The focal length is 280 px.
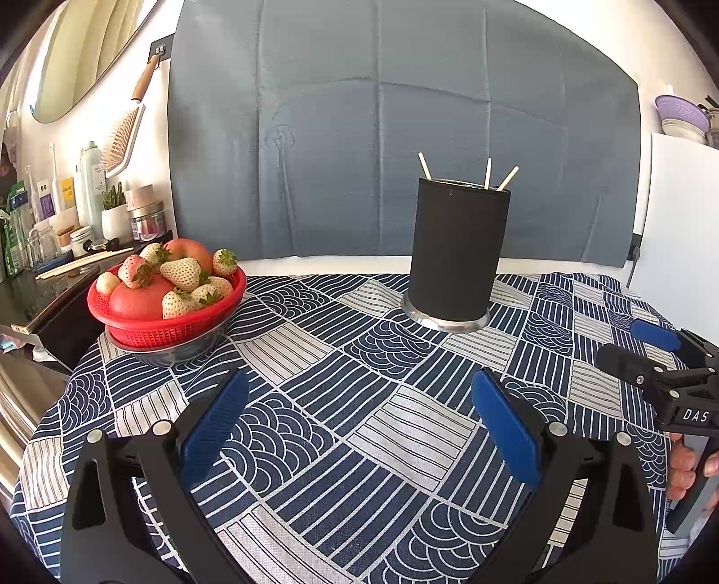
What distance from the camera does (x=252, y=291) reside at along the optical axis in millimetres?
362

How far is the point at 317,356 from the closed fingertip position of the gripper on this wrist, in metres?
0.136

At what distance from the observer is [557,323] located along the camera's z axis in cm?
31.4

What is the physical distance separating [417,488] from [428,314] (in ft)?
0.664

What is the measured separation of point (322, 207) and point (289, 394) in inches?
12.81

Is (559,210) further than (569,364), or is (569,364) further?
(559,210)

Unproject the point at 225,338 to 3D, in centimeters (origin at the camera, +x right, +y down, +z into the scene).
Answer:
(-13.8, 4.8, 26.2)

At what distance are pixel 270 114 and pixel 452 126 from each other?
303 millimetres

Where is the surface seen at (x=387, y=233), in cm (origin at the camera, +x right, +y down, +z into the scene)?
(5.1, -10.3, 47.7)

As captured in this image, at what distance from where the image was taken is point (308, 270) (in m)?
0.446

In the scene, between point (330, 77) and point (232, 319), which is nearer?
point (232, 319)

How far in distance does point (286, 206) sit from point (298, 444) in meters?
0.377

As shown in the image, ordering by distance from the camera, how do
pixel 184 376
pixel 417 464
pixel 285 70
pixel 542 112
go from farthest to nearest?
pixel 542 112
pixel 285 70
pixel 184 376
pixel 417 464

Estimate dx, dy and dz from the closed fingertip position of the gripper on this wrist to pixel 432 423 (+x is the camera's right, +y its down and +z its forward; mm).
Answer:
(56, 65, 58)

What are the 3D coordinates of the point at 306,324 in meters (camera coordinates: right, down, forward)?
(-0.059, 0.036, 0.307)

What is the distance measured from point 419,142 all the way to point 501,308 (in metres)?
0.294

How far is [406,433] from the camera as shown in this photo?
0.595 feet

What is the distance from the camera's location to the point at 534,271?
0.477 metres

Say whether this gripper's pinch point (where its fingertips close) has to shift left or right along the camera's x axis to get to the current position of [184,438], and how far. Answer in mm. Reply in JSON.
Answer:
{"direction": "left", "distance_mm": 50}

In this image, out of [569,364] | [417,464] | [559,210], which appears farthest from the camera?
[559,210]

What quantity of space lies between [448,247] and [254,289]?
258mm

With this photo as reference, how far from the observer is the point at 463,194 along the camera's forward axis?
240 millimetres

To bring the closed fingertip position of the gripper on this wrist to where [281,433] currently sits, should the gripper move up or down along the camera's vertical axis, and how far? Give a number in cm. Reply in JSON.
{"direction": "down", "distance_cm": 6.8}

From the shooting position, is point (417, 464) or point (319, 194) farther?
point (319, 194)

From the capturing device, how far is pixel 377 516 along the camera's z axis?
0.122 meters

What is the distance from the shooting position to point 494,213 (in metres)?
0.246

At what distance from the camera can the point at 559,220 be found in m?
0.481
